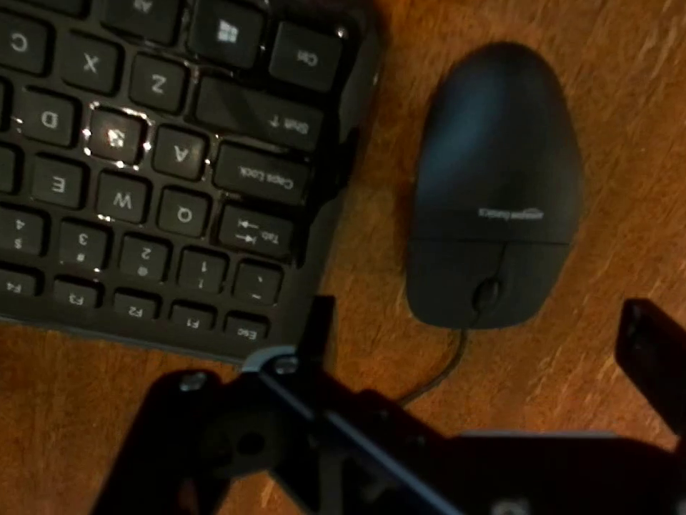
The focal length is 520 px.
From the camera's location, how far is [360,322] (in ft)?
0.72

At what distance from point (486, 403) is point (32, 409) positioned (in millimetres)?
199

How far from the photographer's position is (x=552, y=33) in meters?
0.17

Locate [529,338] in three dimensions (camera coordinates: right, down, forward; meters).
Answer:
(0.084, 0.036, 0.230)

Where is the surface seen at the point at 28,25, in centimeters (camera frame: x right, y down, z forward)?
(-8.7, -6.5, 15.2)

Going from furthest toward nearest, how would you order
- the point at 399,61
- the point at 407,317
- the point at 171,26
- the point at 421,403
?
the point at 421,403 → the point at 407,317 → the point at 399,61 → the point at 171,26

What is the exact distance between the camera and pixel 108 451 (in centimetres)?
24.3

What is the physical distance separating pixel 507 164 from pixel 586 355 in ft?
0.39

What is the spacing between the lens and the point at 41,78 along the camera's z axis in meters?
0.16

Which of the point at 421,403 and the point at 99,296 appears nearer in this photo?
the point at 99,296

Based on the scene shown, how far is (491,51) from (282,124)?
7.4 centimetres

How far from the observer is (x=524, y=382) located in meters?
0.24

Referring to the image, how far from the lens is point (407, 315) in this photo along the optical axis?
0.22 meters

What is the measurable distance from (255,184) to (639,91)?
0.14m

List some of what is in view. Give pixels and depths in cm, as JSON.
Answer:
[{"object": "keyboard", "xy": [116, 178], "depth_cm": 16.8}, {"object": "black mouse", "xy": [494, 178], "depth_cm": 16.5}]

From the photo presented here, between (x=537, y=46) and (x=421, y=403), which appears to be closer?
(x=537, y=46)

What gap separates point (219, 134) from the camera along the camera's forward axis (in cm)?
16.8

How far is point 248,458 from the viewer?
116mm
